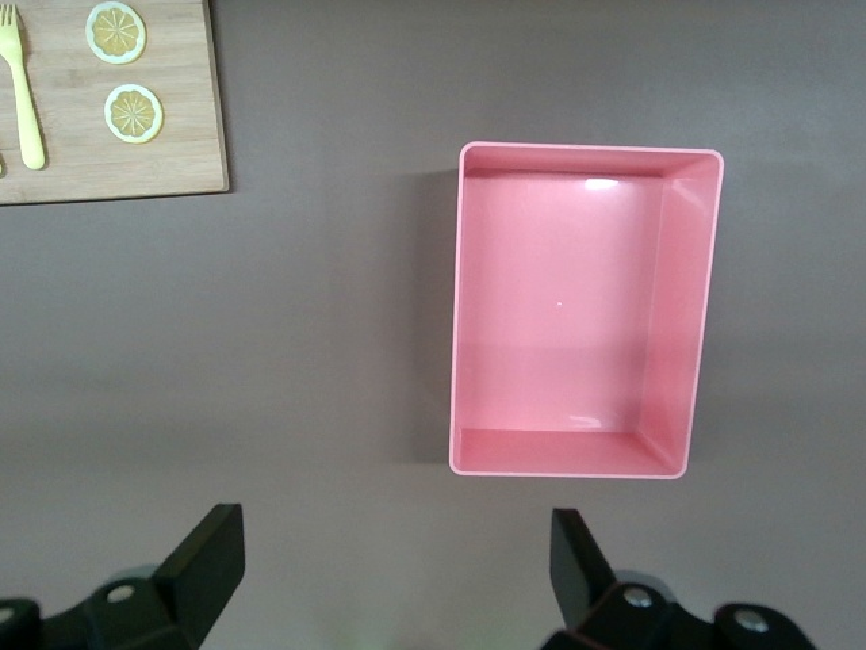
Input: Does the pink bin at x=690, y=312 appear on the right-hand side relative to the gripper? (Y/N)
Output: Y
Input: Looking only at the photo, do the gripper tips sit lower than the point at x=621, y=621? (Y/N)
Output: N
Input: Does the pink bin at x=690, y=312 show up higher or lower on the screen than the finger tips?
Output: higher
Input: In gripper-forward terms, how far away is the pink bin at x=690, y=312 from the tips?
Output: 357 mm
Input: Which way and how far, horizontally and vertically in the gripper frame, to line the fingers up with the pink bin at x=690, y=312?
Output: 266 mm to the right; 33 mm up
